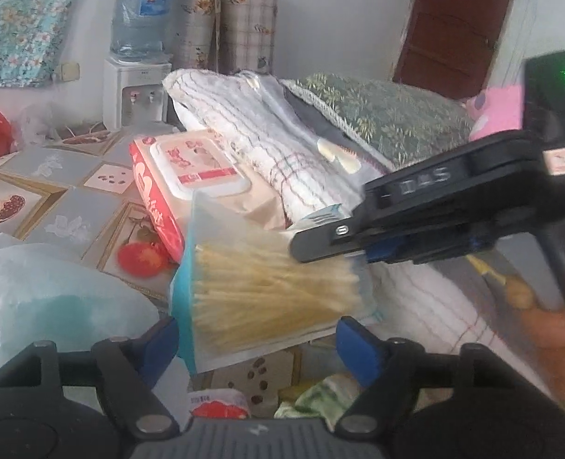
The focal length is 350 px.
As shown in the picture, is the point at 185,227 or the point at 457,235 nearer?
the point at 457,235

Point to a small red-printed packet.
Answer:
(217, 403)

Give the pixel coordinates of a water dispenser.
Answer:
[136,68]

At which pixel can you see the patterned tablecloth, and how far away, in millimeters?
[22,199], 310 millimeters

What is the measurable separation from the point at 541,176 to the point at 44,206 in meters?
0.413

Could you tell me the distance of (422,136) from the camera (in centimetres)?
53.3

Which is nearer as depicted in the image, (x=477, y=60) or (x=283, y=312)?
(x=283, y=312)

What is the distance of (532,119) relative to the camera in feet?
0.463

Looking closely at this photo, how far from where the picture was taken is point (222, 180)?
1.033ft

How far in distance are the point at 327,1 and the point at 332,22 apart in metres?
0.155

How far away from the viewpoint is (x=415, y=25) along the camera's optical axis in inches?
89.63

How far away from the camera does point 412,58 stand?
240.8 centimetres

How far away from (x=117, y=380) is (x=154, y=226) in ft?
0.873

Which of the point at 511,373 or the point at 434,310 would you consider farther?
the point at 434,310

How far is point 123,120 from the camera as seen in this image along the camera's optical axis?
1.441 metres

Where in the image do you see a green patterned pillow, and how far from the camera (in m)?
(384, 115), 0.534 m

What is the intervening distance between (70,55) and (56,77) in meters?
0.127

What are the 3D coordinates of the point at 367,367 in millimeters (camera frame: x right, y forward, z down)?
(28, 105, 45)

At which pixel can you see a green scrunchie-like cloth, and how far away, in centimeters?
(314,399), 15.1 centimeters

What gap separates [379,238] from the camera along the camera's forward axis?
0.543 ft

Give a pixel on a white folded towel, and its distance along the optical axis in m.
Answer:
[282,147], 0.354 m

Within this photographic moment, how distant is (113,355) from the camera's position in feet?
0.275

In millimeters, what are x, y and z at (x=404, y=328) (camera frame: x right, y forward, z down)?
(90, 237, 71)
